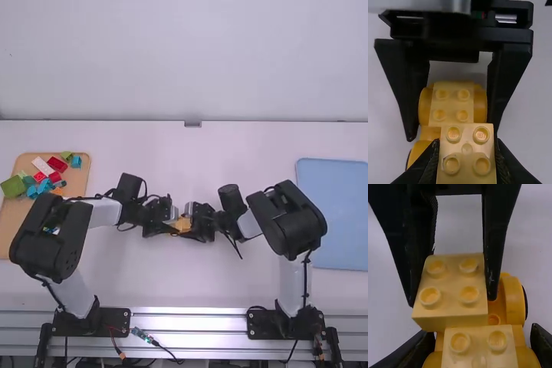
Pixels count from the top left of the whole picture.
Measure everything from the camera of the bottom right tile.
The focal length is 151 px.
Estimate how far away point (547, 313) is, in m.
0.12
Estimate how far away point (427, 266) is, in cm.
7.7
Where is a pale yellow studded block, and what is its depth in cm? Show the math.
Position in the image: (479, 349)
Endpoints: (443, 346), (515, 346)
Size in the image = 515 − 443 = 72 px
Actual size ≈ 3.1 cm
Distance = focal length × actual size / size in the image = 151 × 3.1 / 72 = 6.5 cm
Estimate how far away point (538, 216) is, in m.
0.20
